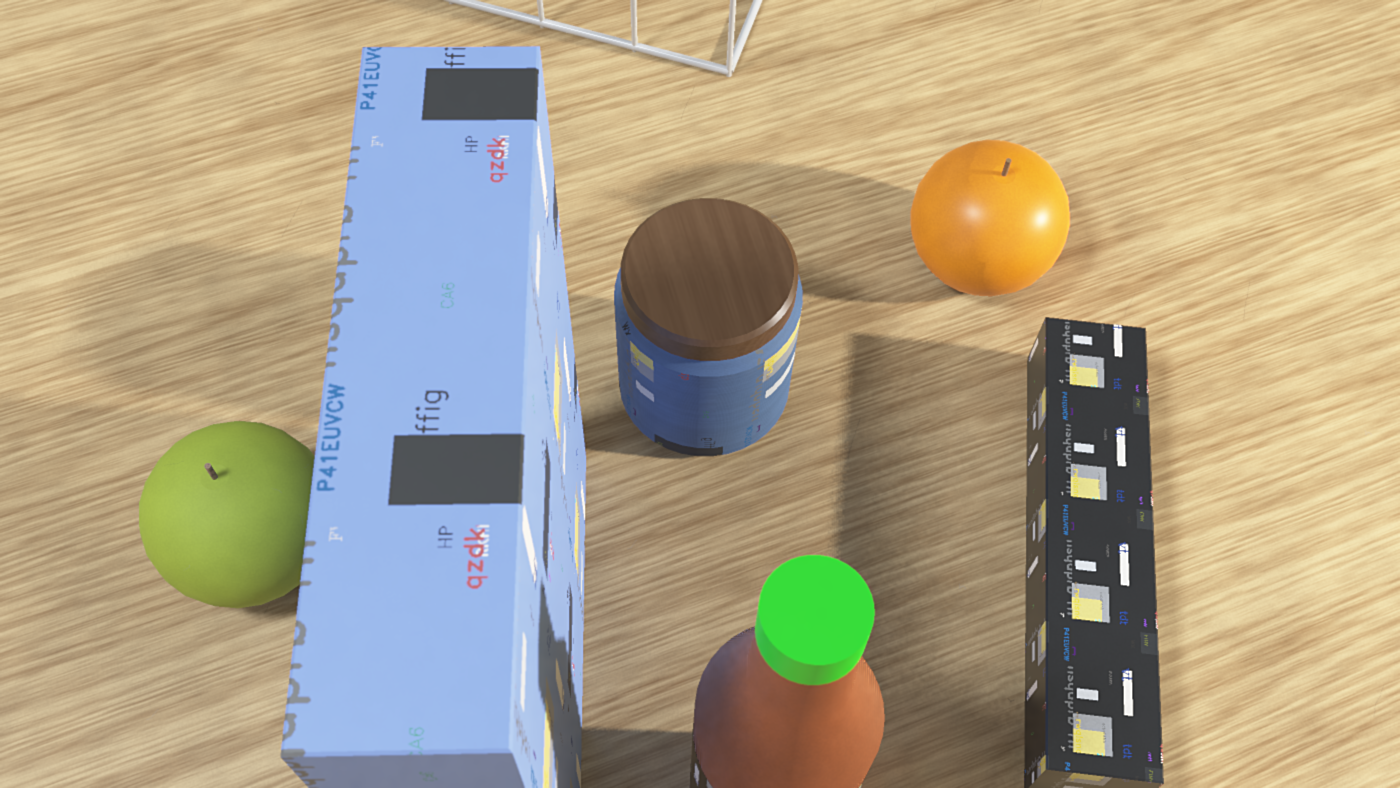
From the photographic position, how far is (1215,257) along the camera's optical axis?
706 mm

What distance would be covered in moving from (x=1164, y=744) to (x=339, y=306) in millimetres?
397

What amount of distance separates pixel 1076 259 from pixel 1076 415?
116 millimetres

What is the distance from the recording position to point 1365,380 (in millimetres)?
674

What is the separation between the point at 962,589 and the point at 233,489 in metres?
0.305

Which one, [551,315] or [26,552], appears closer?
[551,315]

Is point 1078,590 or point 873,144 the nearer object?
point 1078,590

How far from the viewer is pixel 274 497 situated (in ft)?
1.848

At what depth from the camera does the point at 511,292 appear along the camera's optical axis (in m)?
0.370

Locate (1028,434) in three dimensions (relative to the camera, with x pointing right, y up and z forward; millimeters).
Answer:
(149, -18, 651)

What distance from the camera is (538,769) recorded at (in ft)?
1.244

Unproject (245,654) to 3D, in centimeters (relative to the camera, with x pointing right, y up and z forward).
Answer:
(-19.0, -10.9, 59.9)

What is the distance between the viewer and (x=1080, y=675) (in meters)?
0.562

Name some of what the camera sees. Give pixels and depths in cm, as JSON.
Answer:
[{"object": "box", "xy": [445, 448], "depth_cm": 34.8}, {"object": "jar", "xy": [706, 325], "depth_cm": 56.5}]

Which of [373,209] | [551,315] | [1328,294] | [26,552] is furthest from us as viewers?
[1328,294]

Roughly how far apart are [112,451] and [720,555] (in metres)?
0.276

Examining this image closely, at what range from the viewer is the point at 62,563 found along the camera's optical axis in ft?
2.025

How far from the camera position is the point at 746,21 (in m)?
0.767
